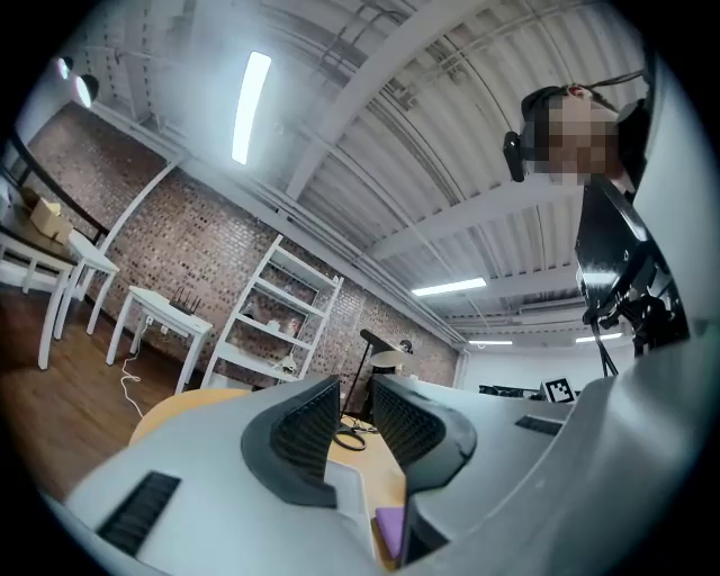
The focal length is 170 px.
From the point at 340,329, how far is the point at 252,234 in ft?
6.613

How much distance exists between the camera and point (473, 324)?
12.500 ft

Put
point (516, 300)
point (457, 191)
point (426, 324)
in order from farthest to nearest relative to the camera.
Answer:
point (426, 324), point (516, 300), point (457, 191)

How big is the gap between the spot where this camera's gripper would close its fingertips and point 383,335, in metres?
3.381

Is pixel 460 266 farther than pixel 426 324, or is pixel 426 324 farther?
pixel 426 324

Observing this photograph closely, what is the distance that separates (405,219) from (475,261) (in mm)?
1500

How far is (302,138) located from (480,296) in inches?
139.84

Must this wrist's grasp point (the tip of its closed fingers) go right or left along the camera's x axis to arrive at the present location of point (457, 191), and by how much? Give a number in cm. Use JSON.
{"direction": "right", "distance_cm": 108.2}

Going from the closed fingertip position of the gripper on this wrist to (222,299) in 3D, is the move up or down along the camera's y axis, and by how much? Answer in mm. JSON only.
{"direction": "down", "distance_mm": 132}

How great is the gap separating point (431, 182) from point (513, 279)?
209.7 centimetres

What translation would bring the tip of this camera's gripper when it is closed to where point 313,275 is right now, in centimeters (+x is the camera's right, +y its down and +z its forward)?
(-59.4, -18.6, 200.3)

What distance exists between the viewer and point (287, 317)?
2313mm

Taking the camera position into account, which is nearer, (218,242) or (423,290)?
(218,242)

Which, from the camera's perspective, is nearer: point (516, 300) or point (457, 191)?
point (457, 191)

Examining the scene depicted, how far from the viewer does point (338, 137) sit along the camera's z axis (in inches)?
53.22

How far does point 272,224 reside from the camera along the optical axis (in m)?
2.368

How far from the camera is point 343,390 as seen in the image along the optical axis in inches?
103.38

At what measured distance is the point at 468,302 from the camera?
11.003 feet

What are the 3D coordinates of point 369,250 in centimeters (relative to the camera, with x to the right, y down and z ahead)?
(17.4, -61.8, 294.2)

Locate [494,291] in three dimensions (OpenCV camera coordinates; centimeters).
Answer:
(227.8, 11.0, 244.2)

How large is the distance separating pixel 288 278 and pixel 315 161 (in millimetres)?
1603

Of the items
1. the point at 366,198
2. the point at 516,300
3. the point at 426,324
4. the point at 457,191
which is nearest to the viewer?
the point at 457,191

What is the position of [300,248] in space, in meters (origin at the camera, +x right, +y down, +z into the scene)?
(-0.934, -0.598, 2.602)

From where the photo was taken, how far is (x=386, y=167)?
1.681m

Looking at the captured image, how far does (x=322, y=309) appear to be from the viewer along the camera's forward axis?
263.8 cm

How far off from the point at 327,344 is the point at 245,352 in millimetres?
1224

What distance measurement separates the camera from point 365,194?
2.097m
